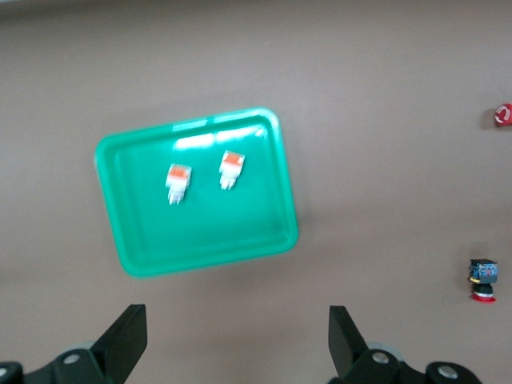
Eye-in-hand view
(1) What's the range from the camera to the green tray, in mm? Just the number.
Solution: 585
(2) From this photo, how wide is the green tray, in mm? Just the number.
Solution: 330
